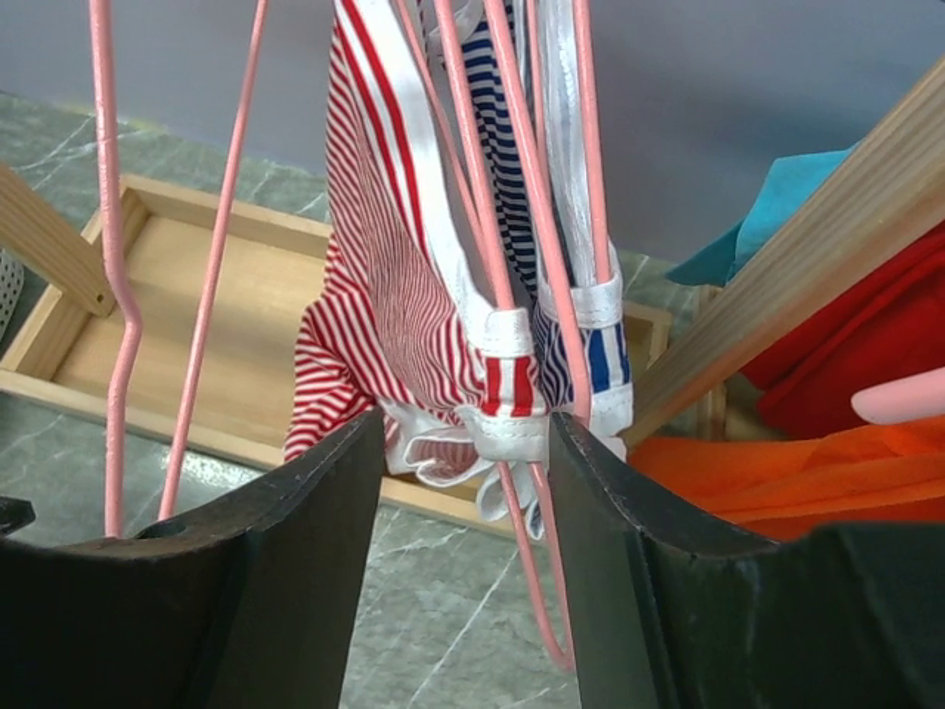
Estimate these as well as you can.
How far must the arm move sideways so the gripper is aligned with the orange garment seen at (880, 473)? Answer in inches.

5.3 inches to the right.

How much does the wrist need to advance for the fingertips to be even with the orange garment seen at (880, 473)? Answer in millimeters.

8 millimeters.

